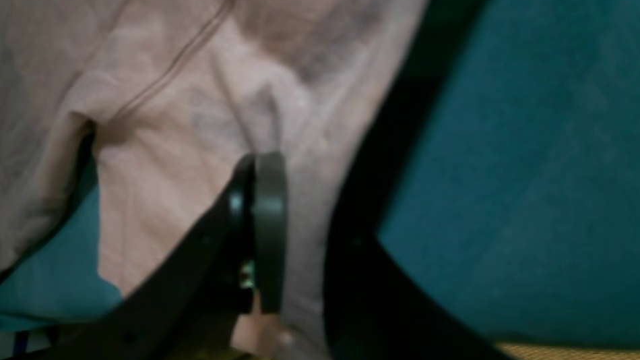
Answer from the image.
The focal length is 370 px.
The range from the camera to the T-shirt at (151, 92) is 152 mm.
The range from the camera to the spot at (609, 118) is 75 mm.
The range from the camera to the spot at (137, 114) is 157 mm.
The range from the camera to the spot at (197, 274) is 68 mm.
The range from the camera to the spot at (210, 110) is 139 mm.
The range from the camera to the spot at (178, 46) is 143 mm.
